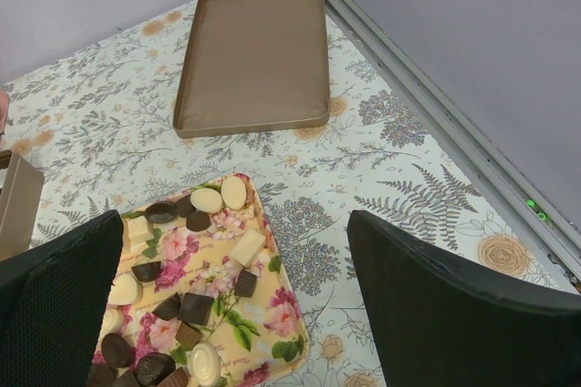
What is the remaining forward travel for the fingers to reach the chocolate seen at (168, 308)?
A. 2.9 cm B. 5.9 cm C. 11.9 cm
B.

Looking down the gripper's axis, how far ahead of the tips is the flowered tray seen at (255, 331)?
A. 2.1 cm B. 4.0 cm
B.

So is the flowered tray left of the fingers, or right of them?
A. right B. left
A.

My fingers vs the chocolate seen at (168, 308): how far apart, left to right?
A. right by 6.6 cm B. left by 6.6 cm
B.

